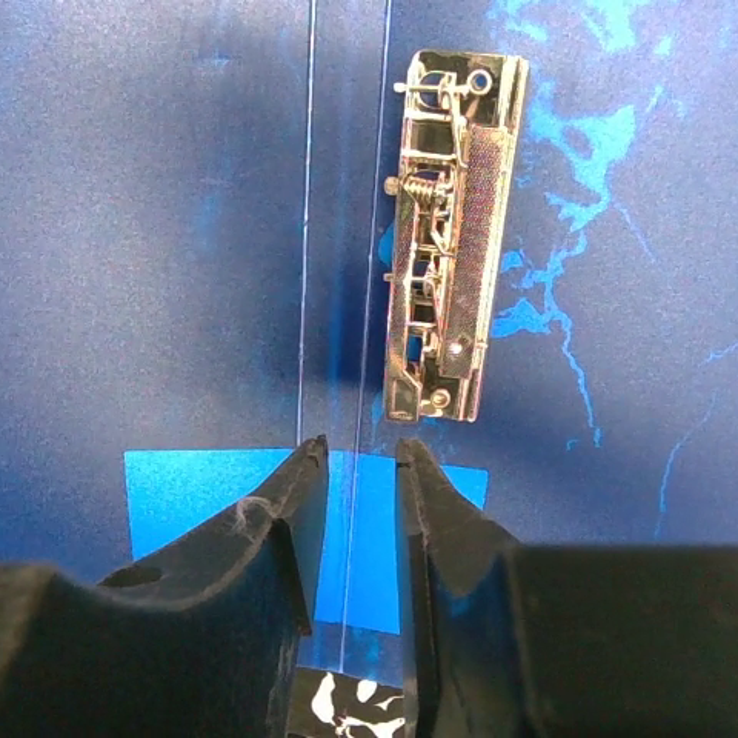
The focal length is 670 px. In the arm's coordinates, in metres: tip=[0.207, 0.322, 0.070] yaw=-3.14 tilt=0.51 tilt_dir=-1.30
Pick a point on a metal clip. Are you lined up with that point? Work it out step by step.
Metal clip: pixel (465, 88)
Where the gripper would land: (387, 374)
Gap right in the image ≈ 0.020 m
Gap up in the image ≈ 0.077 m
Image right, in the arm's axes = (cos(yaw), sin(yaw)) = (cos(-3.14), sin(-3.14)) = (-1.000, -0.002)
Image up, in the arm's axes = (-sin(yaw), cos(yaw)) = (0.002, -1.000)
Move = gap right × image right + gap up × image up = 0.020 × (-1.000, -0.002) + 0.077 × (0.002, -1.000) = (-0.020, -0.077) m
Goal = tip + move = (0.207, 0.322) + (-0.020, -0.077) = (0.187, 0.245) m
Length of the move = √((-0.020)² + (-0.077)²) = 0.080 m
Lined up (within 0.02 m)? 0.080 ≥ 0.02, so no
